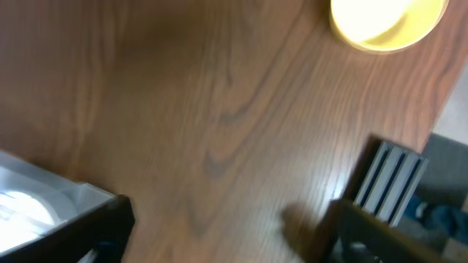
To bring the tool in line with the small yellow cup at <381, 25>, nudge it right.
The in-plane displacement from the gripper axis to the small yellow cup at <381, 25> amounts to 19.2 cm right and 6.8 cm up.
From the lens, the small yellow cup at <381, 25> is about 30.5 cm away.
